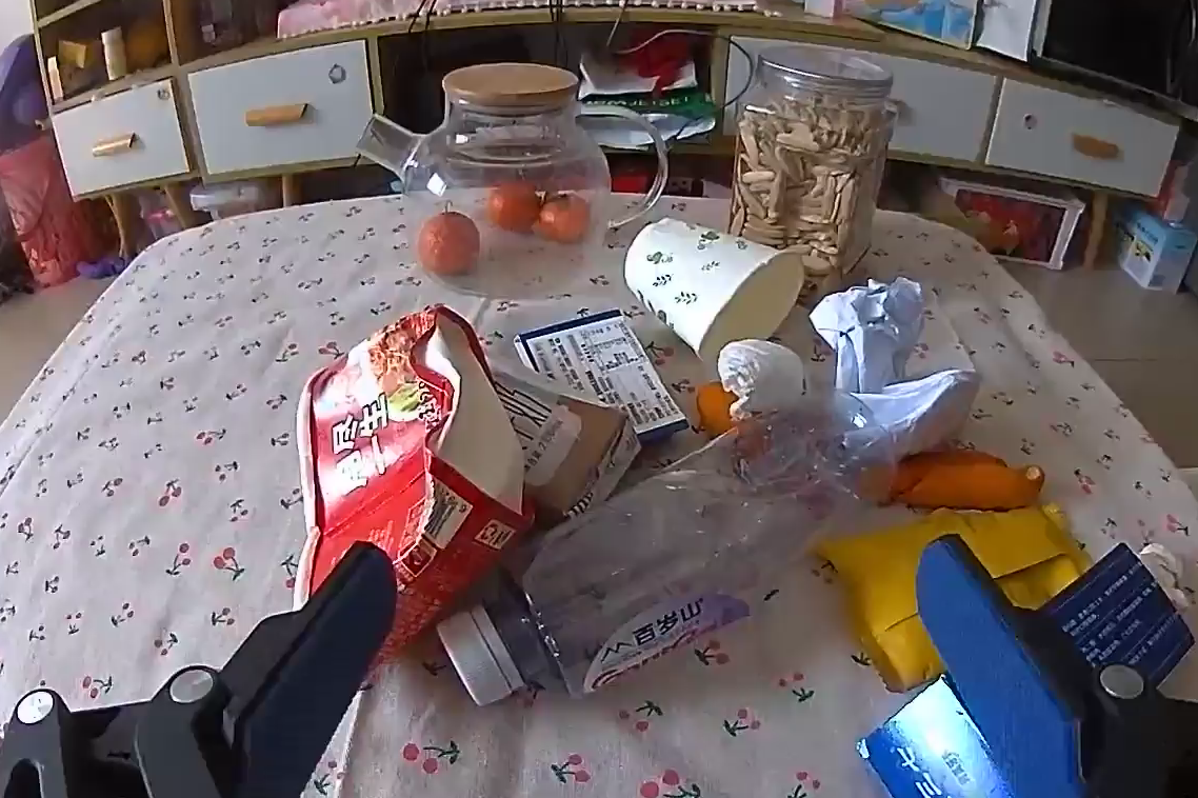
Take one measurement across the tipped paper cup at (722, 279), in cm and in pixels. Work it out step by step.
Actual size ≈ 9.3 cm
Edges: (665, 218), (774, 334)
Size in pixels = √((774 − 665)² + (334 − 218)²) = 159 px
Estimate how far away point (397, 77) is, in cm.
92.7
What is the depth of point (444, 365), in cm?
21.1
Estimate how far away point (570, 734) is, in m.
0.194
